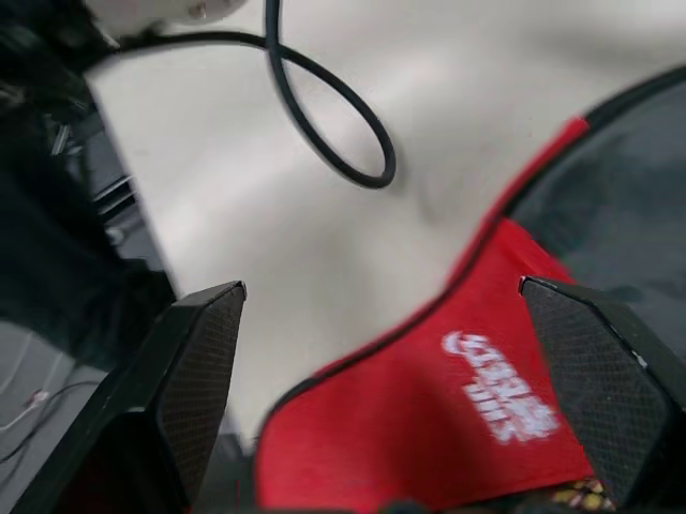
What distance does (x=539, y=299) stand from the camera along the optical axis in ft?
0.31

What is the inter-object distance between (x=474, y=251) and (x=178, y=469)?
173mm

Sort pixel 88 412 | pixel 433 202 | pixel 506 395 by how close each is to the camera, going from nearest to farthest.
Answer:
pixel 88 412, pixel 506 395, pixel 433 202

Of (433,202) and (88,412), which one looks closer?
(88,412)

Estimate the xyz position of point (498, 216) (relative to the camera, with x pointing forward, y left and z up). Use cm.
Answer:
(21.1, -8.1, 2.0)

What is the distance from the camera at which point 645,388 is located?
0.06 metres

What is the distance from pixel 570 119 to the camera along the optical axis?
0.734 ft

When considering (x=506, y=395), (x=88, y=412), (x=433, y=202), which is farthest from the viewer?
(x=433, y=202)

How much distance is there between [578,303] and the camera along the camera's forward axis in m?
0.08

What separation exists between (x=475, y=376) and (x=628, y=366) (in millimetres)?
110

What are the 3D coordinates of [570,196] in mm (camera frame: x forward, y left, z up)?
(202, -113, 29)

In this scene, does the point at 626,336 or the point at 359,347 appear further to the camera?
the point at 359,347

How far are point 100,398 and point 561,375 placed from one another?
0.09 meters

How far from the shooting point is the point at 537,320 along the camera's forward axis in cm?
9.6

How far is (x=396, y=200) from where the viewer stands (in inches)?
9.39

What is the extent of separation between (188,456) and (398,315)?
143mm

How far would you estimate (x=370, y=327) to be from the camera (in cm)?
20.3

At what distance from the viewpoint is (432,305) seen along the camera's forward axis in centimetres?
20.3

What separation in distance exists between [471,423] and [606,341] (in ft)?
0.35

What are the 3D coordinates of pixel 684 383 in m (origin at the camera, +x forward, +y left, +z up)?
(0.060, -0.050, -0.018)

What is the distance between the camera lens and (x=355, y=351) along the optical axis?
0.666 ft
